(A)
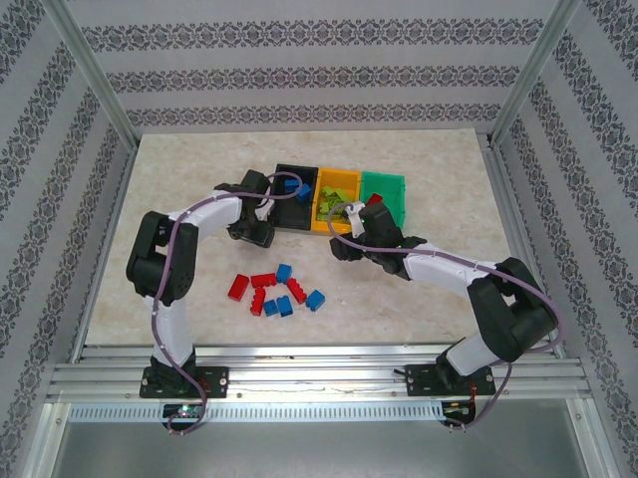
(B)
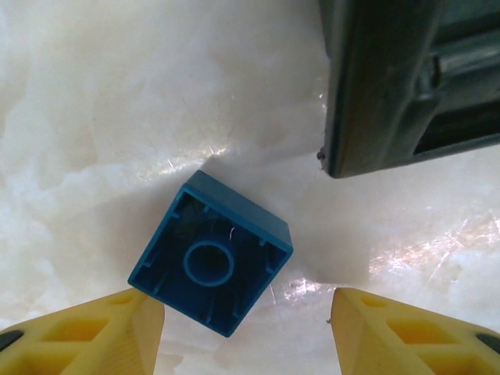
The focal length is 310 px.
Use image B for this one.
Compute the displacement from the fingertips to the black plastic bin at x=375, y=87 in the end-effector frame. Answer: 1.6 cm right / 6.7 cm up / 2.8 cm back
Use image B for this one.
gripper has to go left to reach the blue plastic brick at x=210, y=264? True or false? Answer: true
